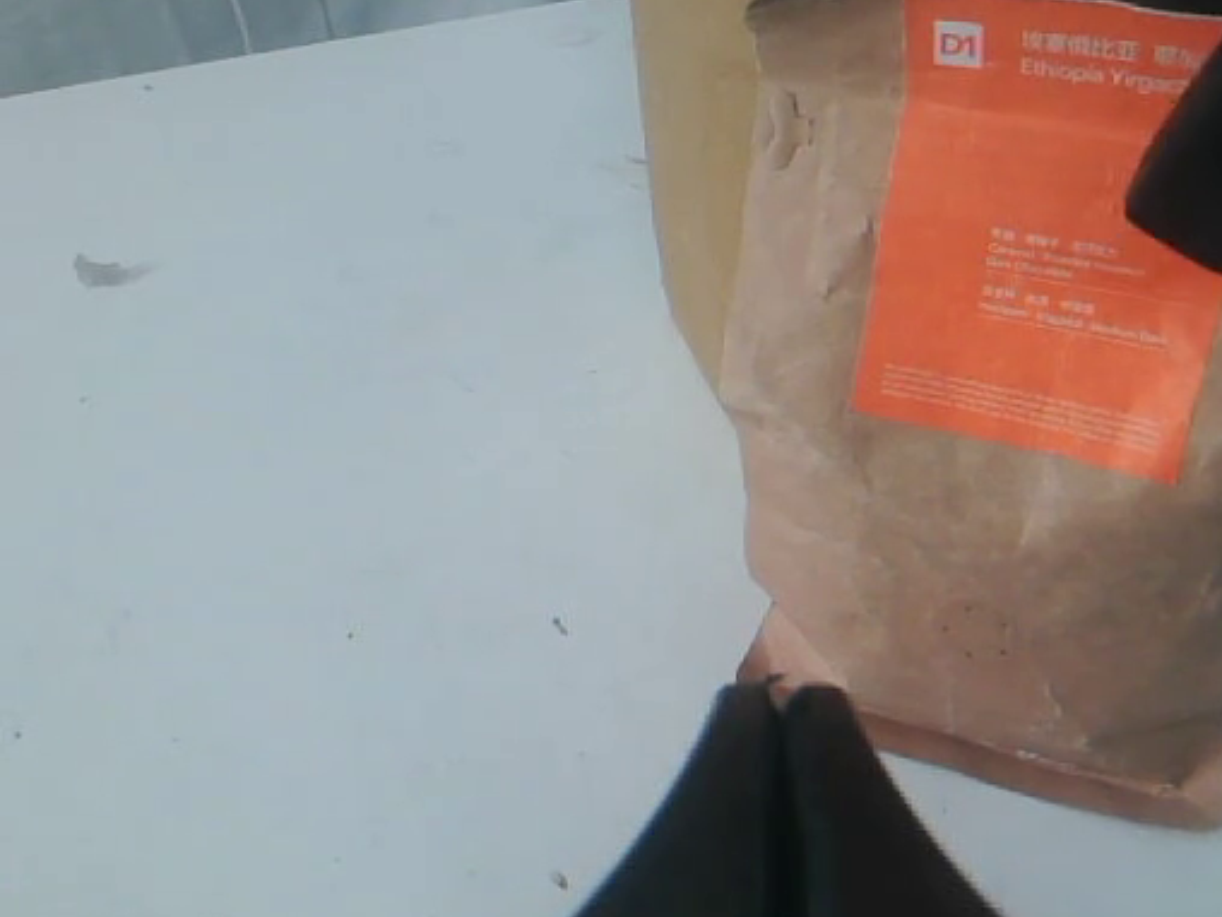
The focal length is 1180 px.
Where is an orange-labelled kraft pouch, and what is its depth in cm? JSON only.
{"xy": [1045, 448], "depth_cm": 24.8}
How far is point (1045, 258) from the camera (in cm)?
24.3
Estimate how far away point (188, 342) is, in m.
0.470
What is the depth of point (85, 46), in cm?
71.2
